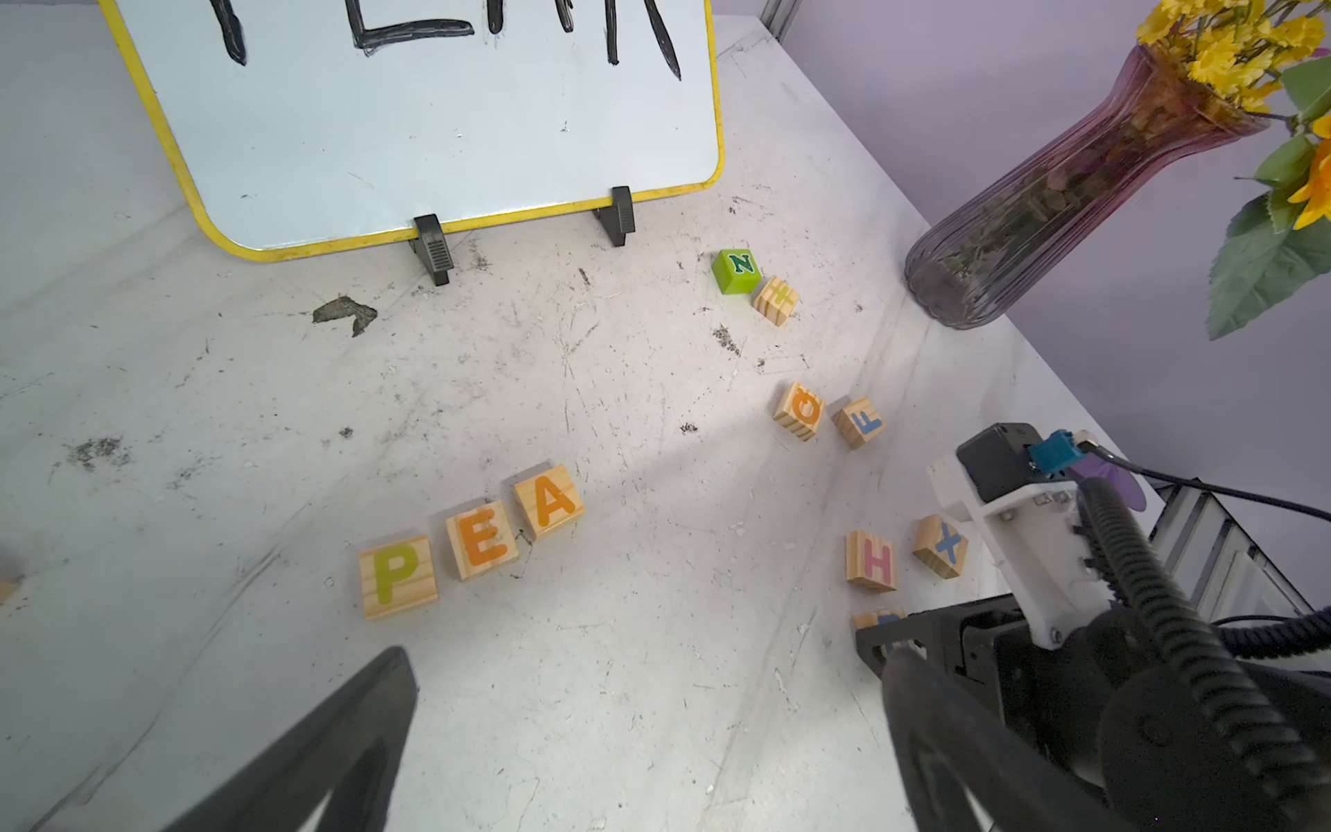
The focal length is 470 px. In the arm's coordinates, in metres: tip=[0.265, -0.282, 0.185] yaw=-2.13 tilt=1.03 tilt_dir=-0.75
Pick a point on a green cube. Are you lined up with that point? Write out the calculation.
Green cube: pixel (737, 272)
Where the gripper would land, going straight down: (553, 692)
Error right in the image ≈ 0.113 m
Error up in the image ≈ 0.275 m
Image right, in the arm's axes = (cos(yaw), sin(yaw)) = (cos(-2.13), sin(-2.13)) = (-0.531, -0.848)
Image up, in the arm's axes = (-sin(yaw), cos(yaw)) = (0.848, -0.531)
Move = error right · image right + error up · image up = 0.113 · (-0.531, -0.848) + 0.275 · (0.848, -0.531) = (0.173, -0.242) m
Goal = tip + move = (0.265, -0.282) + (0.173, -0.242) = (0.438, -0.524) m
Length of the move = √(0.173² + (-0.242)²) = 0.297 m
Lined up (within 0.02 m)? 0.297 ≥ 0.02, so no
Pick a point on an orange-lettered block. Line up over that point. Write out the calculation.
Orange-lettered block: pixel (547, 495)
Where the gripper would land, going straight down: (553, 692)
Error right in the image ≈ -0.014 m
Error up in the image ≈ 0.089 m
Image right, in the arm's axes = (cos(yaw), sin(yaw)) = (cos(-2.13), sin(-2.13)) = (-0.531, -0.848)
Image up, in the arm's axes = (-sin(yaw), cos(yaw)) = (0.848, -0.531)
Move = error right · image right + error up · image up = -0.014 · (-0.531, -0.848) + 0.089 · (0.848, -0.531) = (0.083, -0.035) m
Goal = tip + move = (0.265, -0.282) + (0.083, -0.035) = (0.348, -0.317) m
Length of the move = √(0.083² + (-0.035)²) = 0.090 m
Lined up already (within 0.02 m)? 0.090 ≥ 0.02, so no
